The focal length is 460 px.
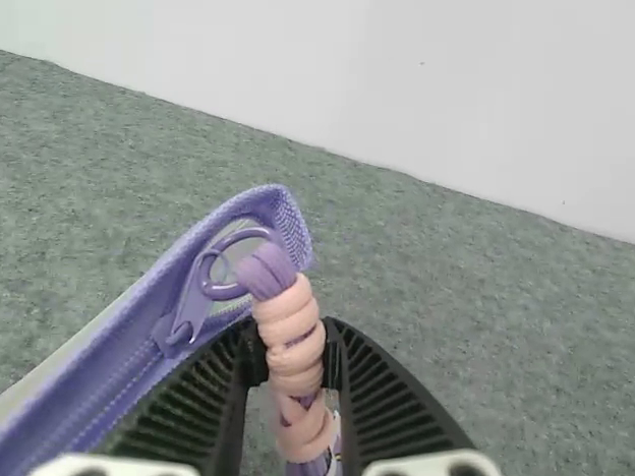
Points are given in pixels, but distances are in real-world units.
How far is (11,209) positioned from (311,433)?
1.137 feet

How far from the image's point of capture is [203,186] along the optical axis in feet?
1.45

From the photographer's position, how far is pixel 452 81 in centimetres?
48.3

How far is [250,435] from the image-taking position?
0.28m

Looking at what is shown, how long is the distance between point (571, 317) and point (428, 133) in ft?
0.80

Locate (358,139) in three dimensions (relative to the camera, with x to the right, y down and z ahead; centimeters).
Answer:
(4.9, -11.6, 54.0)

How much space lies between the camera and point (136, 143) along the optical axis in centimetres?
46.3

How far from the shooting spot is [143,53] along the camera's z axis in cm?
50.9

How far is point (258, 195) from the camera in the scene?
126mm

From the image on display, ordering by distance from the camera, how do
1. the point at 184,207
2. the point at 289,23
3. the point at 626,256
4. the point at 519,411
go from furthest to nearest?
the point at 626,256 → the point at 289,23 → the point at 184,207 → the point at 519,411

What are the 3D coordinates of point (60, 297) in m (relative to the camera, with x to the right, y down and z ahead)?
(-0.175, 0.041, 0.318)

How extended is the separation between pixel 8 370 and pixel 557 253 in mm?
521

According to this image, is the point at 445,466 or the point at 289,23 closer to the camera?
the point at 445,466

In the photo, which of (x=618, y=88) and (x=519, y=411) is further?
(x=618, y=88)

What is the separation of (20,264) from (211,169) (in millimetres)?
192

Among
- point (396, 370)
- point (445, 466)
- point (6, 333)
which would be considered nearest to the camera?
point (445, 466)

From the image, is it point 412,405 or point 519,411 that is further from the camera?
point 519,411

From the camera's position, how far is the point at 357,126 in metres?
0.53

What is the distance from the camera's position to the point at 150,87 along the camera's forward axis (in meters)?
0.53

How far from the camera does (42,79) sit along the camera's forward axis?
500mm

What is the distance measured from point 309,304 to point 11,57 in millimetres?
575

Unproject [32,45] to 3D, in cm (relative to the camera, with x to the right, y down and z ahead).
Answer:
(-31.9, -21.6, 51.7)

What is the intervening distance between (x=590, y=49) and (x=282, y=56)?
309 mm
